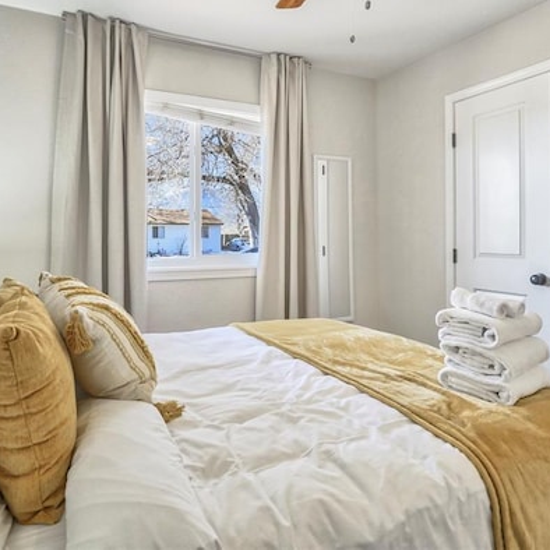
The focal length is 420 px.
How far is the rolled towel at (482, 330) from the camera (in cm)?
128.7
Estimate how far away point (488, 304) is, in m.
1.269
